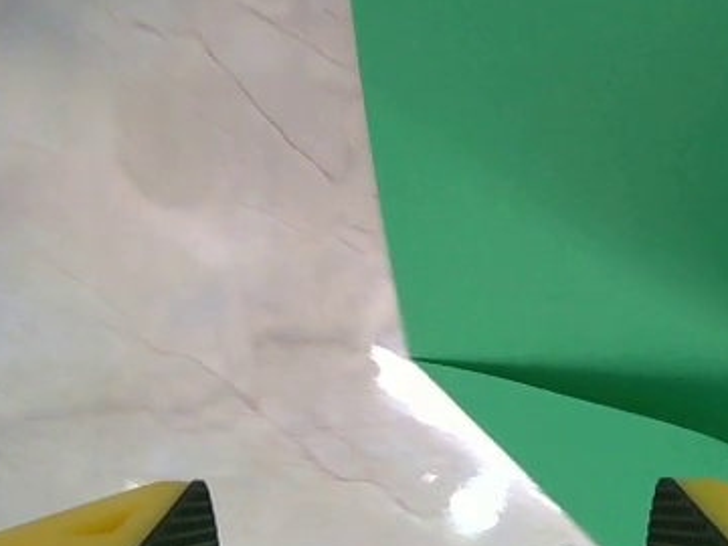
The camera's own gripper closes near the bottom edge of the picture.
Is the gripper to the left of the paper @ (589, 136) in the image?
yes

